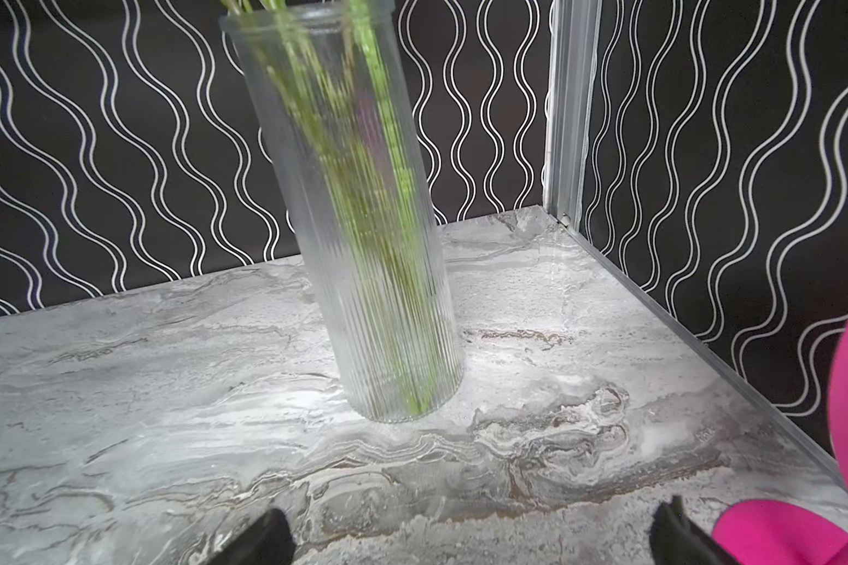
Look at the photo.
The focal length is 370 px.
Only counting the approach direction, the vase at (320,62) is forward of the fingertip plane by 101 mm.
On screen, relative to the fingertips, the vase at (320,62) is higher.
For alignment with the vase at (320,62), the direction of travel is left.
